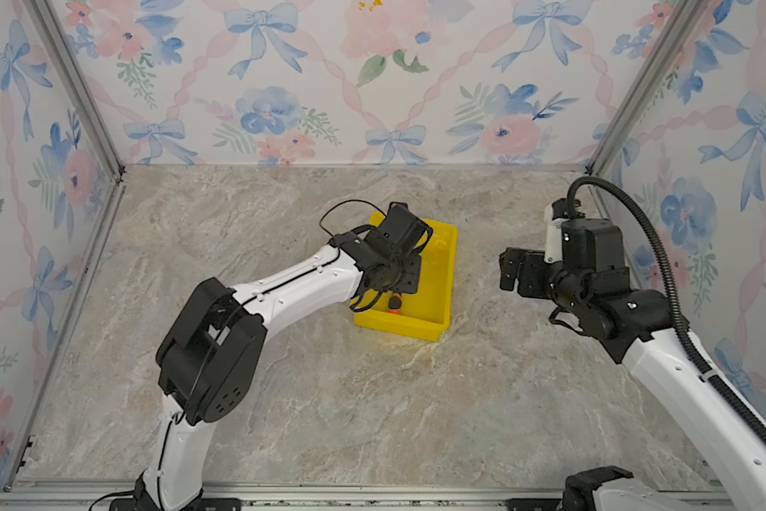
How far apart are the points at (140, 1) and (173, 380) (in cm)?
73.6
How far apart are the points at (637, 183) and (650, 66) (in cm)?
24.8
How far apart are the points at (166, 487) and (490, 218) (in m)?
0.831
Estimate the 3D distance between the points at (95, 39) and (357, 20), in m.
0.520
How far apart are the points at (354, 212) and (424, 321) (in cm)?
33.8
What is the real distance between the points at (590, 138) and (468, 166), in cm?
28.6
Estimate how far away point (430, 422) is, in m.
0.859
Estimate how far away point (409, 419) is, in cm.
85.9
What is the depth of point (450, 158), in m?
1.244
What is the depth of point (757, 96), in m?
0.809
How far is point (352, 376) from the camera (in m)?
0.904
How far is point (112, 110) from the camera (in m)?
1.134
